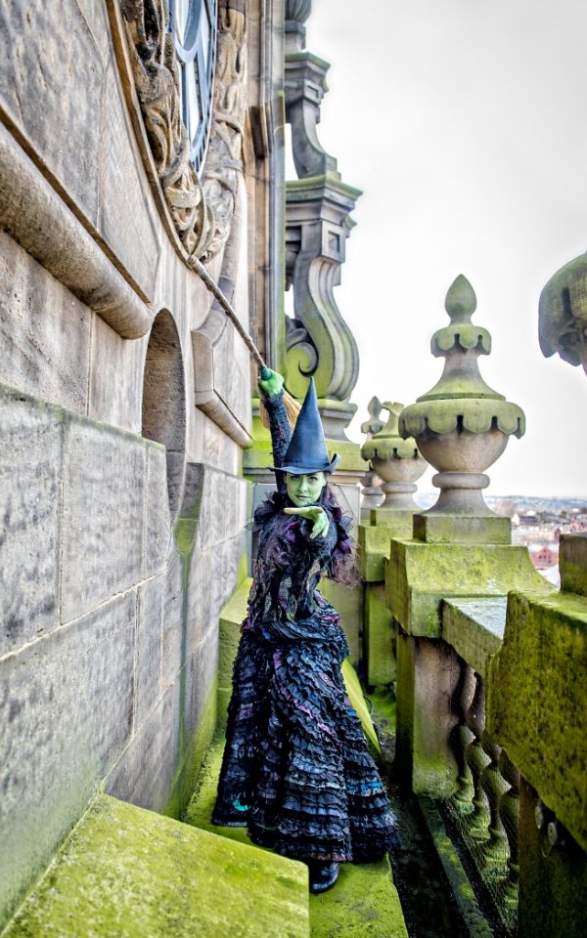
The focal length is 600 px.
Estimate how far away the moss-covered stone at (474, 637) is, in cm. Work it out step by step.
Endpoints: (482, 597), (482, 678)
Physical size ≈ 31.5 cm
Apparent size = 678 - 597 = 81 px
Depth = focal length · physical size / apparent size = 600 · 31.5 / 81 = 233.3 cm
